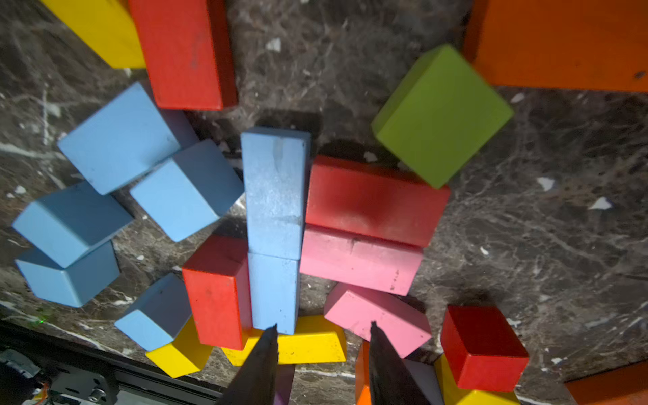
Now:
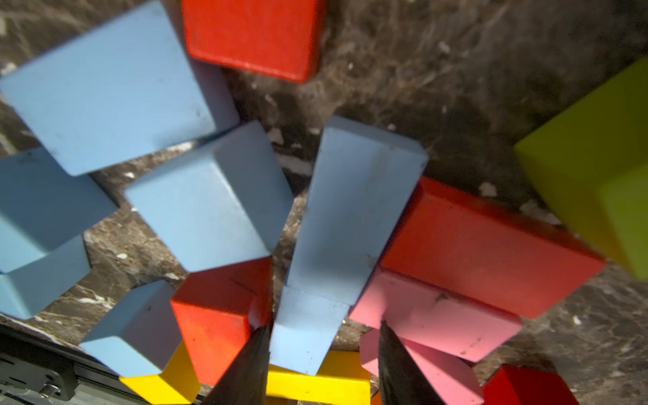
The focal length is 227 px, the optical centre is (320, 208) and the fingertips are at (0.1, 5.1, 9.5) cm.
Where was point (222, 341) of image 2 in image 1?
[218, 299]
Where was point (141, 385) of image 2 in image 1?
[160, 357]
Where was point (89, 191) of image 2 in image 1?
[113, 207]
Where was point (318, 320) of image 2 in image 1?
[278, 277]
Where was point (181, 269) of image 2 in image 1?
[182, 261]
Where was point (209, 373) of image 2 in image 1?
[209, 330]
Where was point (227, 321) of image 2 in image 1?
[221, 281]
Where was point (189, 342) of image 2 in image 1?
[194, 303]
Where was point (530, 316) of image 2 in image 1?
[423, 243]
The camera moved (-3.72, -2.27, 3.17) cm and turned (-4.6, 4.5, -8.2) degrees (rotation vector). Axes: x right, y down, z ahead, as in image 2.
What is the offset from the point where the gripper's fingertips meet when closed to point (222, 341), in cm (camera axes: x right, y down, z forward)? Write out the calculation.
Same point in image 1: (218, 299)
Lens distortion: small
Corrected for the turn = (218, 299) rotated by (4.6, -4.5, 8.2) degrees = (188, 265)
Disparity in y = 265 - 341 = -76 px
Pixels from centre = 265 - 208 = 57 px
Depth = (focal length · move down - pixels from centre · move ahead) / disparity = (227 · (-2.27) - 57 · 3.17) / (-76) = (-515.29 - 180.69) / (-76) = -695.98 / (-76) = 9.2 cm
Right of the camera ≈ -4.0 cm
Down from the camera ≈ 5.0 cm
Offset = (right, down, depth) - fingertips = (-4.0, 5.0, 9.2) - (0.1, 5.1, 9.5) = (-4.1, -0.1, -0.3) cm
If I closed now, would that point be between the fingertips? maybe
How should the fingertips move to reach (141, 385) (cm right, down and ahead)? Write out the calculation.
Same point in image 1: (160, 357)
Lens distortion: small
Corrected for the turn = (160, 357) rotated by (4.6, -4.5, 8.2) degrees = (121, 315)
Disparity in y = 315 - 385 = -70 px
Pixels from centre = 315 - 208 = 107 px
Depth = (focal length · move down - pixels from centre · move ahead) / disparity = (227 · (-2.27) - 107 · 3.17) / (-70) = (-515.29 - 339.19) / (-70) = -854.48 / (-70) = 12.2 cm
Right of the camera ≈ -9.7 cm
Down from the camera ≈ 8.9 cm
Offset = (right, down, depth) - fingertips = (-9.7, 8.9, 12.2) - (0.1, 5.1, 9.5) = (-9.8, 3.8, 2.7) cm
If I closed now, would that point be between the fingertips? no
